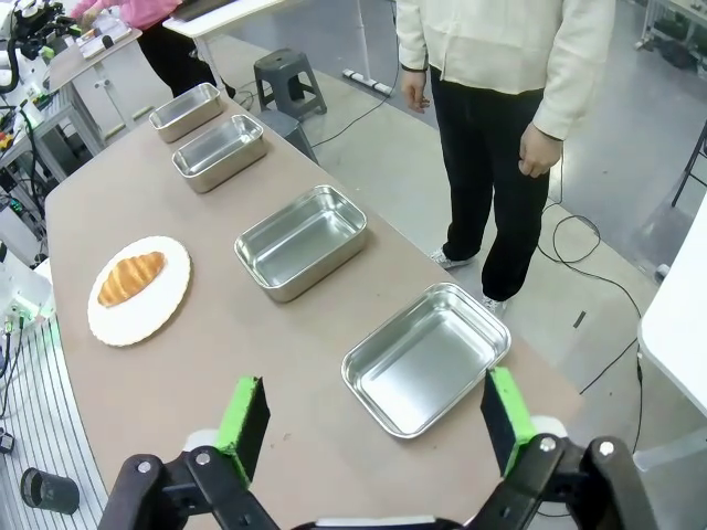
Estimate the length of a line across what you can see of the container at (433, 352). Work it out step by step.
True size: about 13.0 cm
Edges: (392, 317), (461, 396)
Size in the image = sqrt((461 - 392)^2 + (396 - 317)^2) = 105 px
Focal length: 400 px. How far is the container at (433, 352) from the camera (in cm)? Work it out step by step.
Depth = focal length * true size / size in the image = 400 * 13.0 / 105 = 49.5 cm
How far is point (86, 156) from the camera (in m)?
2.213
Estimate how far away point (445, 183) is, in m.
1.942
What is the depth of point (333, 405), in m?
0.483
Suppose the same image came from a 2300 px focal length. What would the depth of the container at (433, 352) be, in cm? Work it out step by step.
Depth = focal length * true size / size in the image = 2300 * 13.0 / 105 = 284.8 cm
